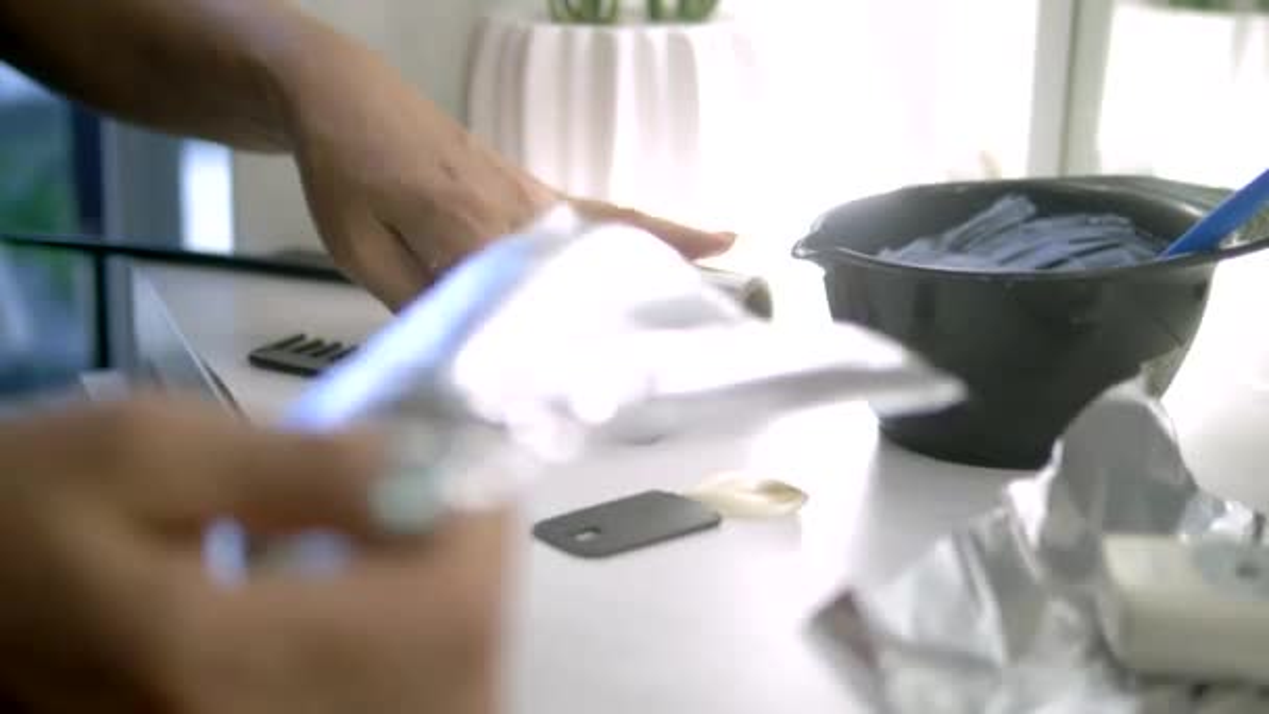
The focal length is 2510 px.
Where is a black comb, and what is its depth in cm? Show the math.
Position in the image: (299, 355)
Opposite edges: (247, 358), (355, 347)
Size in pixels = √((355 − 247)² + (358 − 347)²) = 109 px
Real size ≈ 5.2 cm
Depth = focal length × real size / size in pixels = 2510 × 5.2 / 109 = 119.7 cm
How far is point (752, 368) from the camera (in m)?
0.78
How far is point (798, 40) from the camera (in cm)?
147.6
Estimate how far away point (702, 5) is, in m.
1.45
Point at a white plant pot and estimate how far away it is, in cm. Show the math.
Position in the image: (618, 107)
Opposite edges: (470, 80), (750, 130)
Size in pixels = √((750 − 470)² + (130 − 80)²) = 284 px
Real size ≈ 16.0 cm
Depth = focal length × real size / size in pixels = 2510 × 16.0 / 284 = 141.4 cm
